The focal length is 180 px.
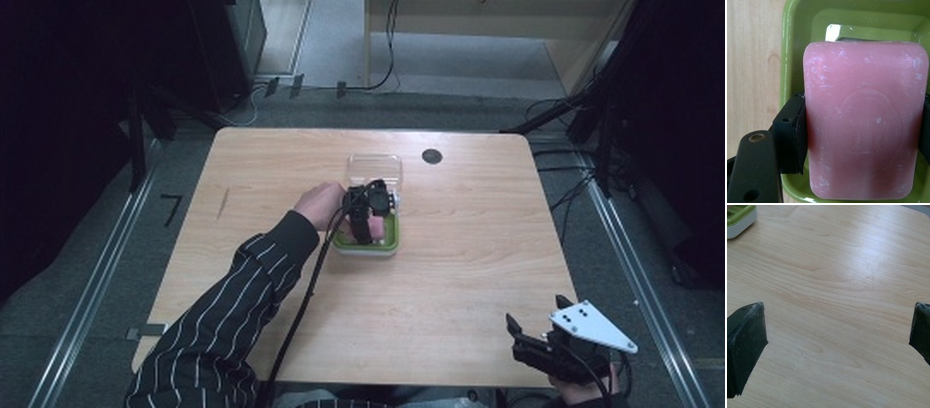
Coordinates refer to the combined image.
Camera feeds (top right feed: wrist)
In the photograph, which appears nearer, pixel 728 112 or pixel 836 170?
pixel 836 170

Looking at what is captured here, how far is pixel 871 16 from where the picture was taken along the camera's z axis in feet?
0.365

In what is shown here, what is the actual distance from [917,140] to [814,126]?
0.044 meters

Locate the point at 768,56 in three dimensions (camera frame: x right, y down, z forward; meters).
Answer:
(-0.044, -0.033, 0.139)

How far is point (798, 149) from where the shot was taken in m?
0.072

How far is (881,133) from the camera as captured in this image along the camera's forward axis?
0.229 feet

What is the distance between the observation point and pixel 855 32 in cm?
11.9

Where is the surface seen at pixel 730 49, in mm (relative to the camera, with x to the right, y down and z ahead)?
(-74, -39, 144)

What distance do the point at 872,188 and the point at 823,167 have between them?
0.075ft

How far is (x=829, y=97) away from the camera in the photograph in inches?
2.71

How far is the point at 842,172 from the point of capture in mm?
76

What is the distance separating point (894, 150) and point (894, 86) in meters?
0.026

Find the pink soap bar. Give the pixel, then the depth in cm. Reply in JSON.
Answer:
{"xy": [866, 117], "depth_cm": 6.8}

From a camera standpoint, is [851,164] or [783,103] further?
[783,103]

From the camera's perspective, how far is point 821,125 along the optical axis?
0.073 meters

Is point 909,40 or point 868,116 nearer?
point 868,116

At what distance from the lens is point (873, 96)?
67 millimetres

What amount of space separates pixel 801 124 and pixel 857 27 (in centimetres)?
7.8
